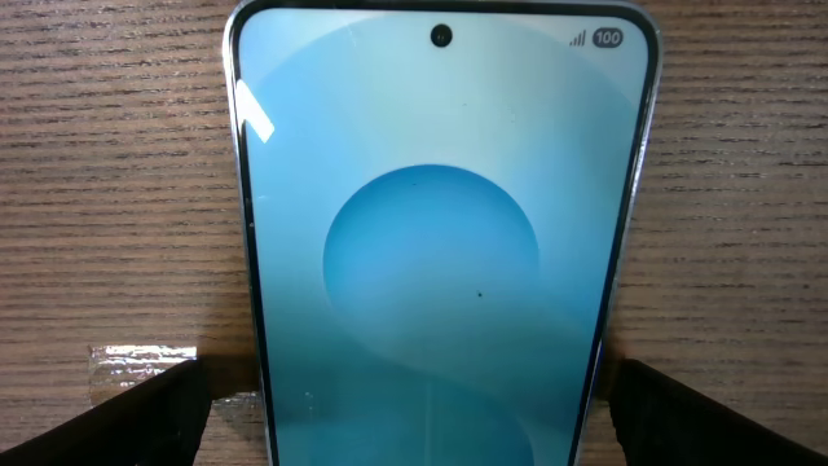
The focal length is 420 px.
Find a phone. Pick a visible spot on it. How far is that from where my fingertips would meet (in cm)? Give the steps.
Where the fingertips would meet: at (410, 382), depth ~ 9.5 cm
Phone: at (441, 118), depth ~ 7.2 cm
Ahead = object depth - fingertip depth = 7.2 - 9.5 = -2.3 cm
Right of the fingertips ~ 0.6 cm
Down from the fingertips ~ -5.4 cm
Straight-line distance = sqrt(ahead**2 + right**2 + down**2) = sqrt((-2.3)**2 + 0.6**2 + (-5.4)**2) = 5.9 cm
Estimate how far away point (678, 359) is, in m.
0.098
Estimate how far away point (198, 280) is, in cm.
9.1
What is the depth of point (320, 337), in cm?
8.7
